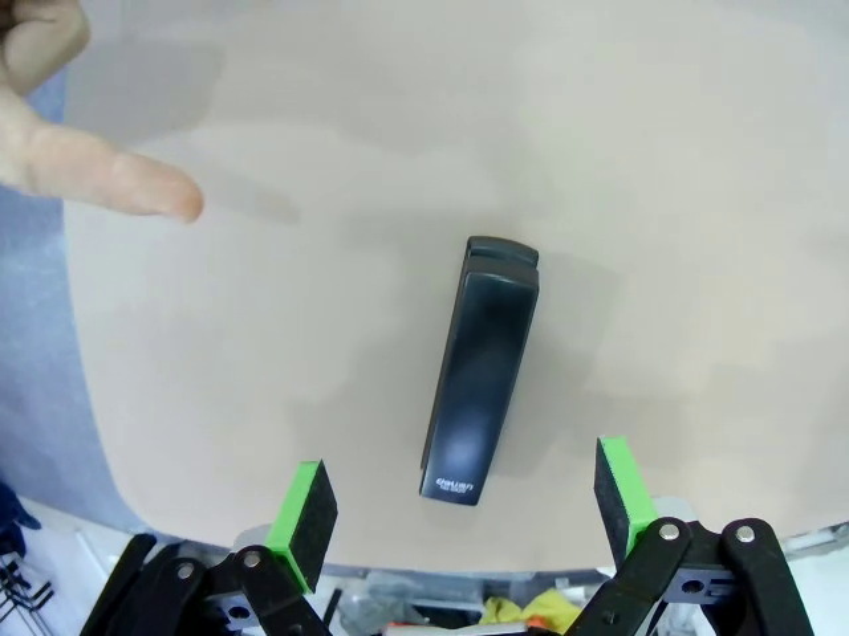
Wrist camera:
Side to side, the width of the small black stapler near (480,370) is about 2.9cm.
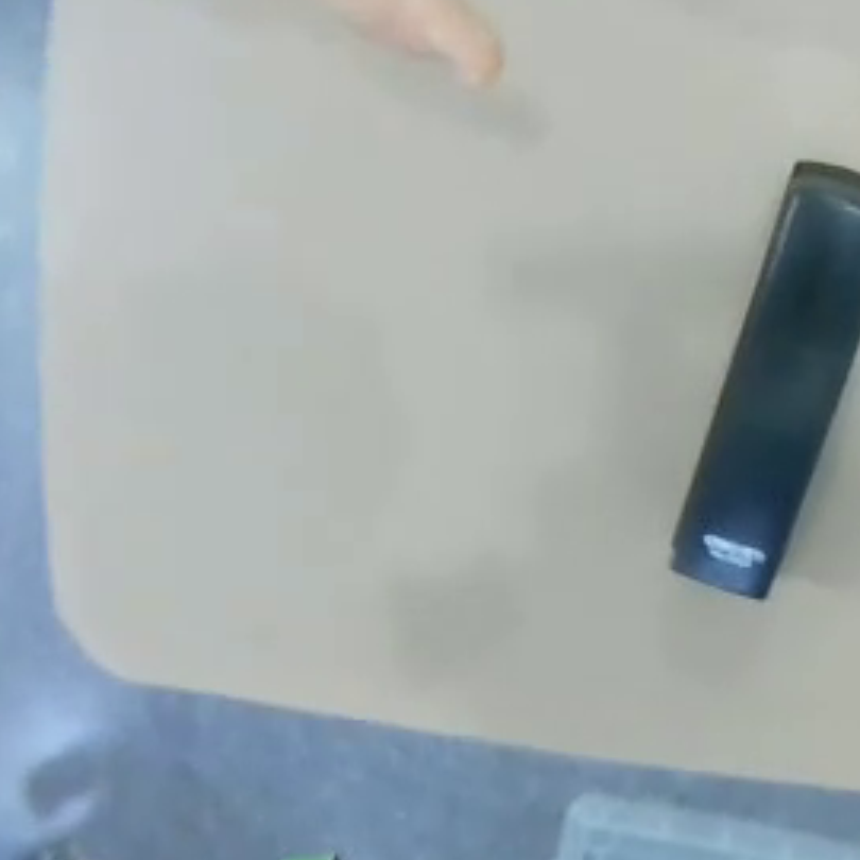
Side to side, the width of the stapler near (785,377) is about 2.9cm.
